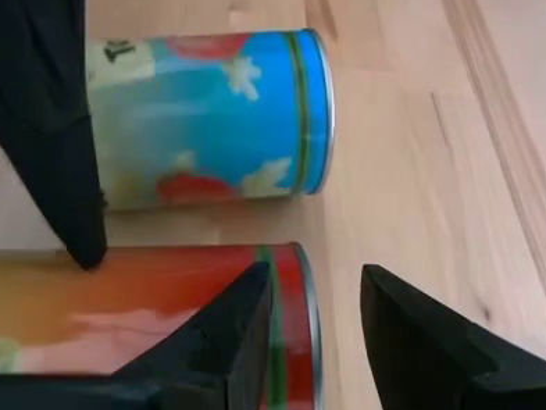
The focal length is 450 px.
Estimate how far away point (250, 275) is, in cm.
9.7
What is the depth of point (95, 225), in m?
0.10
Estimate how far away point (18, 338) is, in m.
0.09
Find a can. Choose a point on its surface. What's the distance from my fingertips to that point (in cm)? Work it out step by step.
Where the fingertips would meet: at (312, 282), depth ≈ 11.0 cm
Can: at (213, 103), depth ≈ 12.7 cm
Ahead = object depth − fingertip depth = 12.7 − 11.0 = 1.7 cm
Right of the fingertips ≈ -2.6 cm
Down from the fingertips ≈ -4.7 cm
Straight-line distance = √(ahead² + right² + down²) = √(1.7² + (-2.6)² + (-4.7)²) = 5.6 cm
